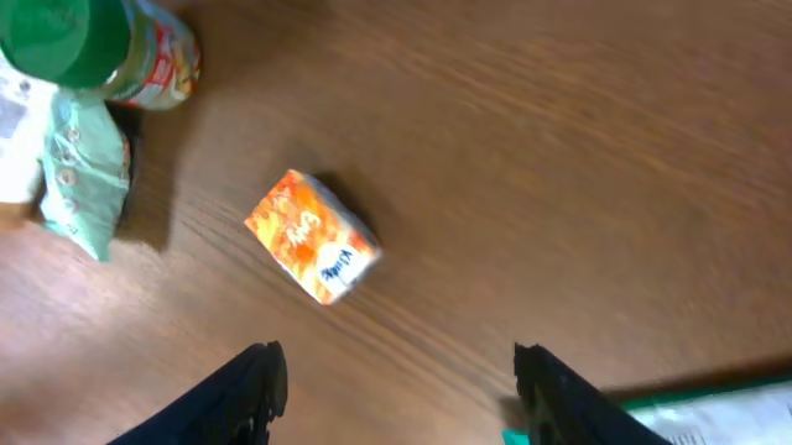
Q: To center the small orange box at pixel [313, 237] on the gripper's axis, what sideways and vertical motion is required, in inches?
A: 1.9 inches left / 1.5 inches down
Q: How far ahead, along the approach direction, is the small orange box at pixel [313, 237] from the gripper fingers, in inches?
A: 5.7 inches
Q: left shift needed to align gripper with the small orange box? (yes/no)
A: Yes
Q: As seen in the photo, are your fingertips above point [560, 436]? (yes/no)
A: Yes
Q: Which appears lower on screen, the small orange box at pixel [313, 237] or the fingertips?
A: The fingertips
